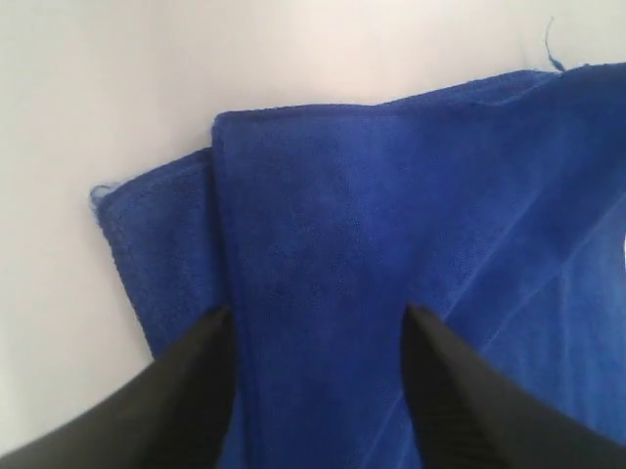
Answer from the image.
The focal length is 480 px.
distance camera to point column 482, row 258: 9.9 inches.
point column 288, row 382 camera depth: 7.6 inches.
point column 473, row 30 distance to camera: 11.3 inches.
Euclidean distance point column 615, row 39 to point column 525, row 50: 4.2 inches.
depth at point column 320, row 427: 7.7 inches.
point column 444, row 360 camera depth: 3.5 inches.
